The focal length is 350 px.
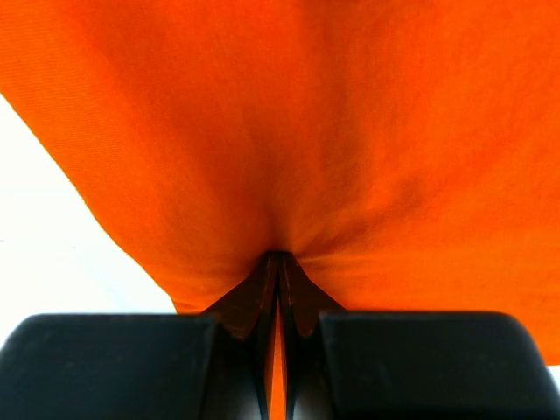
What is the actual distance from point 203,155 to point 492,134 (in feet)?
0.296

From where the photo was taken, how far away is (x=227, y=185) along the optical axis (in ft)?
0.372

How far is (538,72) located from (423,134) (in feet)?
0.109

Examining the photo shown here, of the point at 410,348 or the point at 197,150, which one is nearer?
the point at 410,348

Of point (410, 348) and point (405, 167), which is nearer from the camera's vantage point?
point (410, 348)

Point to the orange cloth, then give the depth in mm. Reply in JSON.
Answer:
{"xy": [350, 131], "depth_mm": 105}

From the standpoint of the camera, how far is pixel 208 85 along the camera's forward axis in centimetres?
9.4

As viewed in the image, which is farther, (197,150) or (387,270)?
(387,270)

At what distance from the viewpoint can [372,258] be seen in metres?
0.134

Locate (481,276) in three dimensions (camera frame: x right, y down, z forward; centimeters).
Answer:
(8.7, 2.9, 14.6)

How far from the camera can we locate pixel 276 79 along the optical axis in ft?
0.311

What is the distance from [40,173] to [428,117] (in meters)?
0.128

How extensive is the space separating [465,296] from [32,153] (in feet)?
0.595

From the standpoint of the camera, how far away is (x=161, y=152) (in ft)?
0.340

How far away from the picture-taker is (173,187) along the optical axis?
0.111m

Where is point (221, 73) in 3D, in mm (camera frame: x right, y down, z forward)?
(-15, -36, 92)

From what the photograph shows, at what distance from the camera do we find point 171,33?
0.277 feet

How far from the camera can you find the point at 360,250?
5.16 inches
